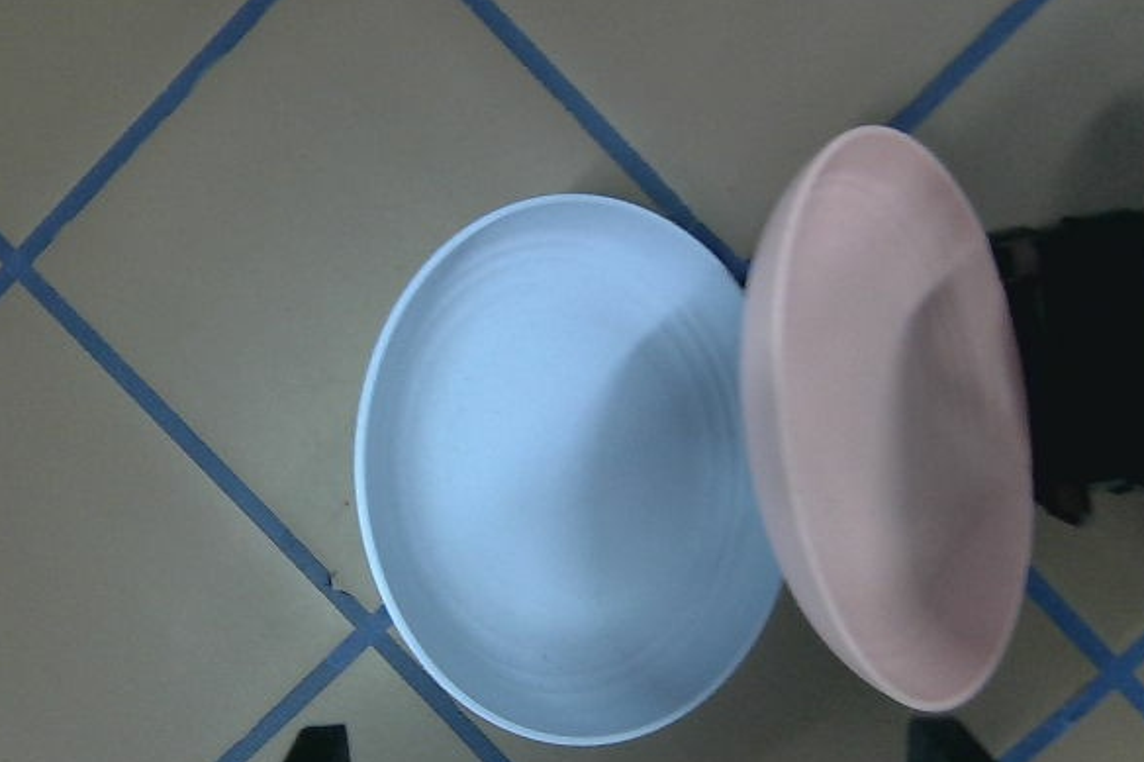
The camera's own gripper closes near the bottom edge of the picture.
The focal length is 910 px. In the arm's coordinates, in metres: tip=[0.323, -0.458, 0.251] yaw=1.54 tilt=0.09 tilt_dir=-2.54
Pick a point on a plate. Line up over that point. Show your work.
Plate: pixel (571, 557)
Going straight down, the gripper lands at: (613, 529)
Error right in the picture ≈ -0.018 m
Error up in the picture ≈ -0.011 m
Picture right, in the arm's axes = (cos(yaw), sin(yaw)) = (cos(1.54), sin(1.54)) = (0.031, 1.000)
Picture up, in the arm's axes = (-sin(yaw), cos(yaw)) = (-1.000, 0.031)
Move = error right · picture right + error up · picture up = -0.018 · (0.031, 1.000) + (-0.011) · (-1.000, 0.031) = (0.010, -0.018) m
New position = tip + move = (0.323, -0.458) + (0.010, -0.018) = (0.333, -0.476) m
Length of the move = √(0.010² + (-0.018)²) = 0.021 m
Lined up already (within 0.02 m)? 0.021 ≥ 0.02, so no
